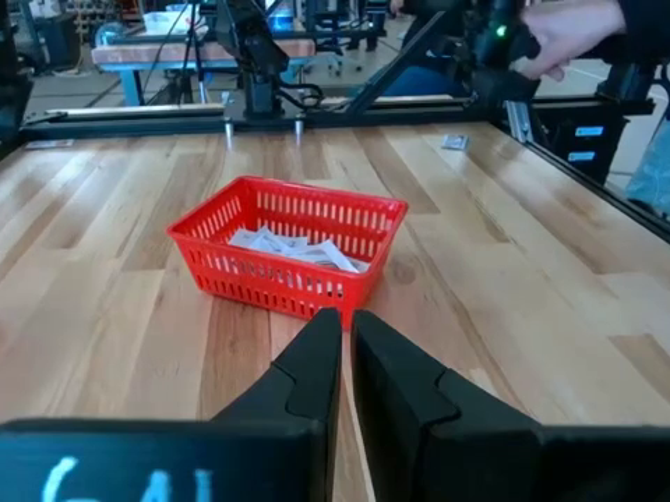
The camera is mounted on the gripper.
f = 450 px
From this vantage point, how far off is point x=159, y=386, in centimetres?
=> approx. 26.5 centimetres
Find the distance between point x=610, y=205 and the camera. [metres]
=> approx. 0.485 metres
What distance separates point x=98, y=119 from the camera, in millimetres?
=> approx. 723 millimetres
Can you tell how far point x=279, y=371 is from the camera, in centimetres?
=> approx. 7.1 centimetres
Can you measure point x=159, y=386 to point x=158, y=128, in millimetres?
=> approx. 541 millimetres
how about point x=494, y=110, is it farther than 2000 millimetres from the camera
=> no
